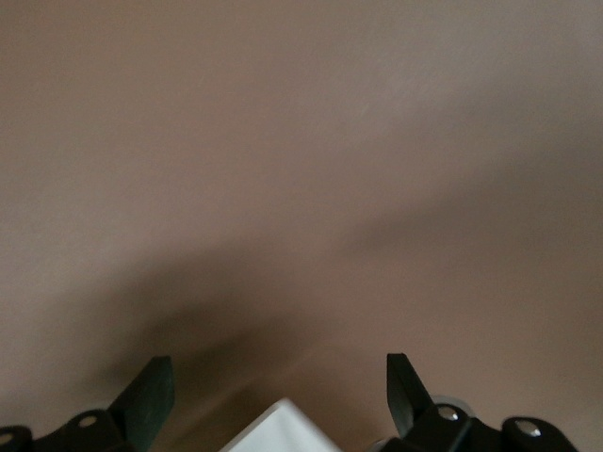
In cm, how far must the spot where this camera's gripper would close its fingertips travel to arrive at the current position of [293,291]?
17.2

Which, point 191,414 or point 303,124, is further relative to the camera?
point 191,414

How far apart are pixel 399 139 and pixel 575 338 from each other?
0.26m

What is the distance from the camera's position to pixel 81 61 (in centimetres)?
30.1

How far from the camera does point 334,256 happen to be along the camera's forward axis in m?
0.33

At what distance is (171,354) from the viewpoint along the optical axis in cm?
33.8

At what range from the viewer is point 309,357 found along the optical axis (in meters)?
0.34

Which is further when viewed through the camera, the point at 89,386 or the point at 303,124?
the point at 89,386

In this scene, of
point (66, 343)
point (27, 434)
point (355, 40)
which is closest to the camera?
point (27, 434)

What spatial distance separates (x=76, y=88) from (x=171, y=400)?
0.28 m

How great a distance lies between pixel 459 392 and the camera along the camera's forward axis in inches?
14.07

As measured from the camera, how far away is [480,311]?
13.67 inches

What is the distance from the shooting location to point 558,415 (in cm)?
36.6

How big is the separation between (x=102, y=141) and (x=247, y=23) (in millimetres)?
159

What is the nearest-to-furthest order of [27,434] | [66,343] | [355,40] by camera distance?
[27,434] → [355,40] → [66,343]

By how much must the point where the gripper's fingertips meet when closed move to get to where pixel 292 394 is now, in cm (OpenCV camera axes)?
(0.0, 10.0, 18.5)

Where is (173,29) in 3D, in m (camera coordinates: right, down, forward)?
(-0.108, -0.165, 0.301)

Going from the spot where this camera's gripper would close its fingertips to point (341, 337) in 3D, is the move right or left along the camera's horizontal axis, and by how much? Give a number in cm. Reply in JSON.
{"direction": "right", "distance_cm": 4.7}

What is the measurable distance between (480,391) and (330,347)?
0.522ft

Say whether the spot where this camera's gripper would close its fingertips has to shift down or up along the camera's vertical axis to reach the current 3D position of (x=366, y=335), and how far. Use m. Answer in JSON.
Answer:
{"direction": "down", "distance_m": 0.043}

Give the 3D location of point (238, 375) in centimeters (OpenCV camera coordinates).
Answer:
(-6.1, 14.0, 34.4)

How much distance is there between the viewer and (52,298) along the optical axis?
326 millimetres

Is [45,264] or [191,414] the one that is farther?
[191,414]

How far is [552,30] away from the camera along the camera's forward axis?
31.5 centimetres

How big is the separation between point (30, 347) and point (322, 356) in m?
0.27

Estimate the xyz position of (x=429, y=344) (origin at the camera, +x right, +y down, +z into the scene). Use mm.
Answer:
(121, 112, 349)

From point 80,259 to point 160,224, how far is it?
7.9cm
